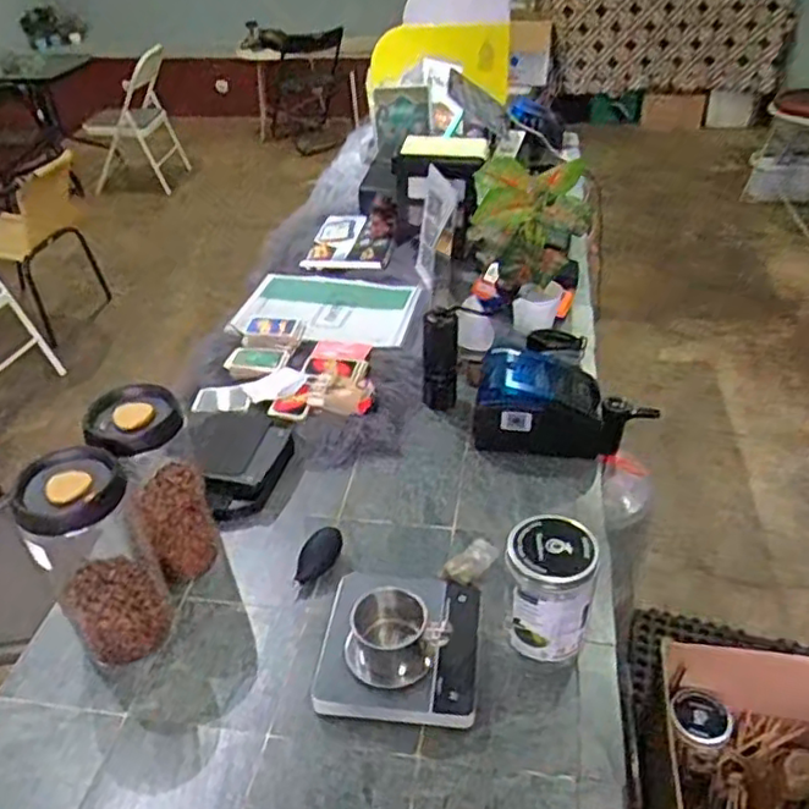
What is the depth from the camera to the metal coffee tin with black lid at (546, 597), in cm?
76.2
